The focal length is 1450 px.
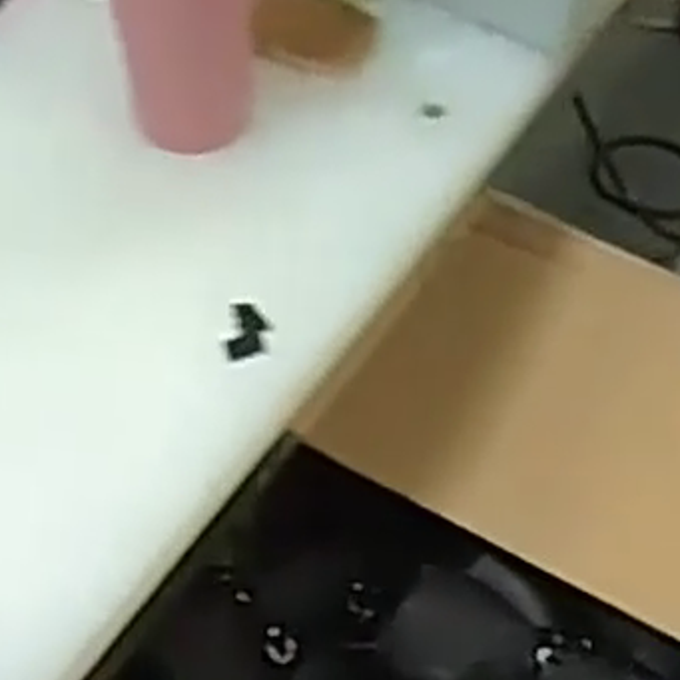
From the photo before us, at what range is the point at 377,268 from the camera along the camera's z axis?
2.085ft

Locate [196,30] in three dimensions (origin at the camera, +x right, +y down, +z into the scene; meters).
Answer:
(-0.060, -0.127, 0.613)

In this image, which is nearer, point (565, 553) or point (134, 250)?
point (134, 250)

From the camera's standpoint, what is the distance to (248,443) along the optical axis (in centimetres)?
59.4

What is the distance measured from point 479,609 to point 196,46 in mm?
309

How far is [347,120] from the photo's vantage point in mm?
679

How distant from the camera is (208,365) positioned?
60.5cm

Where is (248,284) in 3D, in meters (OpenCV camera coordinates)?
(-0.040, -0.024, 0.632)

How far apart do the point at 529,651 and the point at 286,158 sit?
10.81 inches

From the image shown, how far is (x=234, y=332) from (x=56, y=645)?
15.4 cm

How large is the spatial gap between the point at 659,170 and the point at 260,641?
104.0 centimetres

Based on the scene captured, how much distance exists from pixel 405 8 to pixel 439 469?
0.24m

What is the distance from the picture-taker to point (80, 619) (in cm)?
54.6

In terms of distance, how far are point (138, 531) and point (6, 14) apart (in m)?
0.28

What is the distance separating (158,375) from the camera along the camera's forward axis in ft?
2.01

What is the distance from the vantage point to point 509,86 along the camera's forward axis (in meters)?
0.68

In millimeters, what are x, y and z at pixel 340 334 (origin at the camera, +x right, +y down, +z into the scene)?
(0, -2, 617)

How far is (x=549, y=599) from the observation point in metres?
0.78

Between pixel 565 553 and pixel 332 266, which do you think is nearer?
pixel 332 266

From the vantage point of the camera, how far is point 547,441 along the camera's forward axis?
78.1cm
